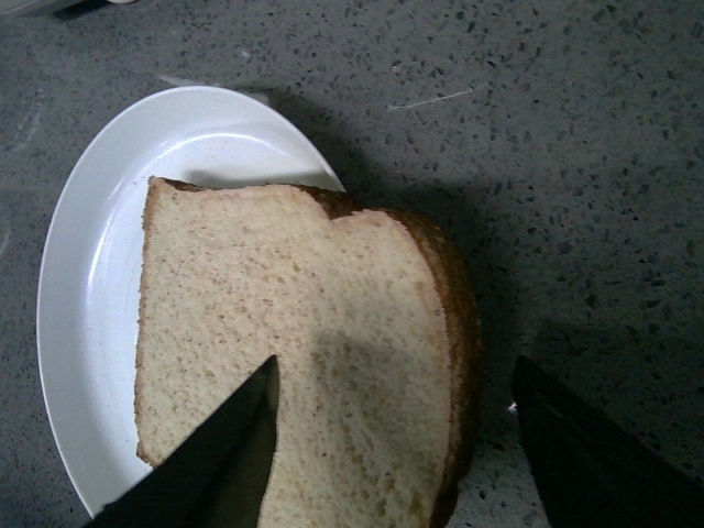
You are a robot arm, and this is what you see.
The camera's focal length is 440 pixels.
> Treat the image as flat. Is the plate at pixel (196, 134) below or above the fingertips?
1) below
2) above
2
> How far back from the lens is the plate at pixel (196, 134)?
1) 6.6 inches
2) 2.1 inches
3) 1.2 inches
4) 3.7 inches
1
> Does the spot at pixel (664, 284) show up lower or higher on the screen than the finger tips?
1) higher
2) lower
1
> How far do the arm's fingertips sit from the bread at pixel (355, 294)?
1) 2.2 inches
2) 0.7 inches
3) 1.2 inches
2
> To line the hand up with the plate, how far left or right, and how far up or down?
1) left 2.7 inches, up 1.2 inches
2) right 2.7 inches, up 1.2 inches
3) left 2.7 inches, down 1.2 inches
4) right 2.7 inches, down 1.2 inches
1
